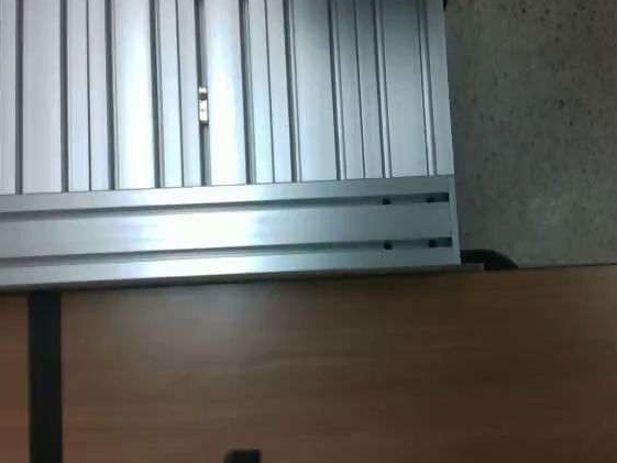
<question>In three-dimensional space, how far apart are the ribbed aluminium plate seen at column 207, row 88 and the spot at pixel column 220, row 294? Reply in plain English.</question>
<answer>Measured in 3D, the distance from the ribbed aluminium plate seen at column 207, row 88 to the spot at pixel column 220, row 294 is 6 inches.</answer>
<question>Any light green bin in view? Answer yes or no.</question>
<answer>no</answer>
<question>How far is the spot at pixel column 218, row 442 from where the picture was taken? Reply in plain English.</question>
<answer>In camera coordinates, the spot at pixel column 218, row 442 has a depth of 19 inches.</answer>
